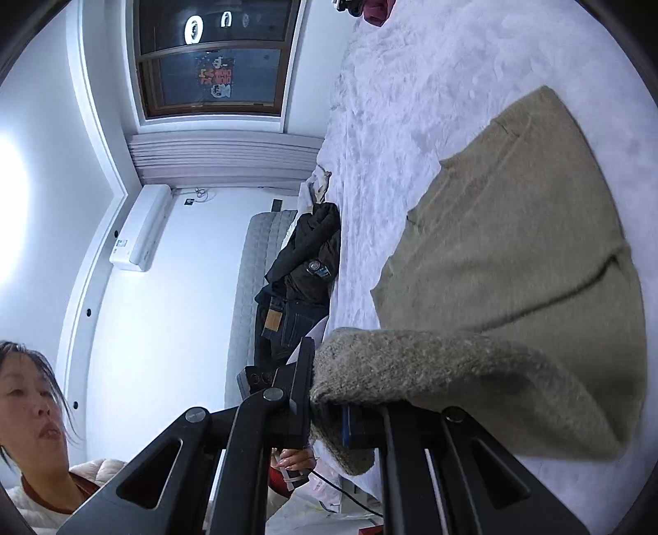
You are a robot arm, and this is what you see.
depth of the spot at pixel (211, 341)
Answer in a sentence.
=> Looking through the camera, the spot at pixel (211, 341) is about 1.66 meters away.
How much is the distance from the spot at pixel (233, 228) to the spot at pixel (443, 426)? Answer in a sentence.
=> The distance from the spot at pixel (233, 228) to the spot at pixel (443, 426) is 2.34 meters.
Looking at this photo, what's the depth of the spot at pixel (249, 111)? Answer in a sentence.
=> Looking through the camera, the spot at pixel (249, 111) is about 1.84 meters away.
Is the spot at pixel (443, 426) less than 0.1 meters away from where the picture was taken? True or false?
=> True
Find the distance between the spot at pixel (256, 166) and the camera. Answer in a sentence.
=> Measured from the camera, the spot at pixel (256, 166) is 2.11 meters away.
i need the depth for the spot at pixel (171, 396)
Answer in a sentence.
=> In this image, the depth of the spot at pixel (171, 396) is roughly 1.41 meters.
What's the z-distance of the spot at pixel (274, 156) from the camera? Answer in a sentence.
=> The camera is separated from the spot at pixel (274, 156) by 2.01 meters.
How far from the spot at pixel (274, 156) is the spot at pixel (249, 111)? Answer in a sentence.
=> A straight line from the spot at pixel (249, 111) to the spot at pixel (274, 156) would be 0.51 meters long.
